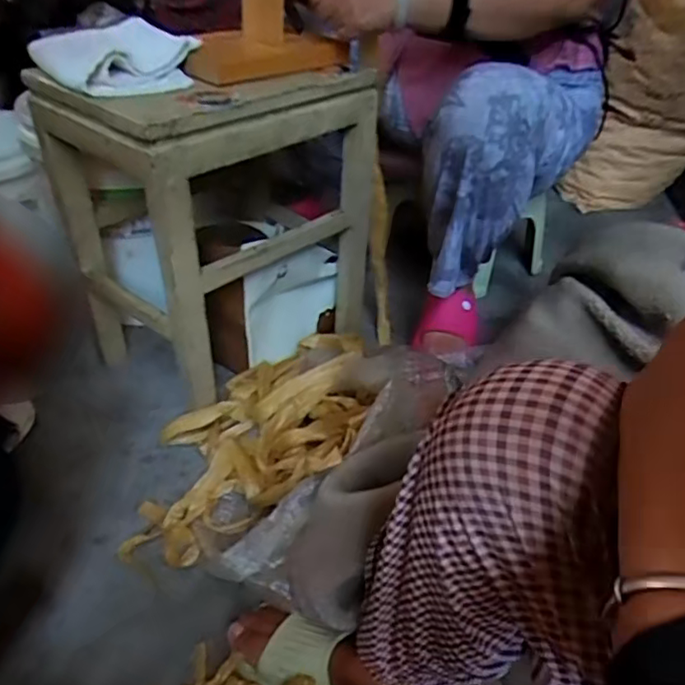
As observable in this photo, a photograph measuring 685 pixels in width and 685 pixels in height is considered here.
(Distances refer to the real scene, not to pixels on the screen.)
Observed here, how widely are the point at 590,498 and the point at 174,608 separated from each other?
552mm

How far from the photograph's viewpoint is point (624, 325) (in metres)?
0.74

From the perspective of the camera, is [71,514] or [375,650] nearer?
[375,650]

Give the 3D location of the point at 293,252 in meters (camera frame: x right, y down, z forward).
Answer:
(-0.067, -0.124, 0.828)

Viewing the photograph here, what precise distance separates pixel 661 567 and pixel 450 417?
0.14 m

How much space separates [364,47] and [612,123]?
0.88 meters

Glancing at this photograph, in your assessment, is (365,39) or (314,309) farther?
(314,309)

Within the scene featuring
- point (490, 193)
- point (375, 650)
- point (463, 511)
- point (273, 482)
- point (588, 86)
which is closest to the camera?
point (463, 511)

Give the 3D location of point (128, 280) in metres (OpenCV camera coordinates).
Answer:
(-0.362, -0.105, 1.019)

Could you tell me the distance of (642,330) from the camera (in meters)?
0.73

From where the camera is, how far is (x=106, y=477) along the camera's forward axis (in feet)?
2.67

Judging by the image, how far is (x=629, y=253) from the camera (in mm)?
782

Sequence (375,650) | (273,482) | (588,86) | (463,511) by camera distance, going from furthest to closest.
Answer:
(588,86), (273,482), (375,650), (463,511)

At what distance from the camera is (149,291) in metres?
1.03

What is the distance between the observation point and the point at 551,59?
0.91 m

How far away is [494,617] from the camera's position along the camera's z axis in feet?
1.22

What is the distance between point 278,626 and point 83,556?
270mm

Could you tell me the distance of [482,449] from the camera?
1.012 ft

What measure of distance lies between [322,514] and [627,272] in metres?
0.50

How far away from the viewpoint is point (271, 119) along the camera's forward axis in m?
0.67

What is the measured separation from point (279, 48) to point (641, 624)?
0.71 m

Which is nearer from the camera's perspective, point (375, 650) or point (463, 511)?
point (463, 511)

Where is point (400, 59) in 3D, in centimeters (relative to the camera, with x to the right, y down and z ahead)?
(8.0, -39.1, 83.4)
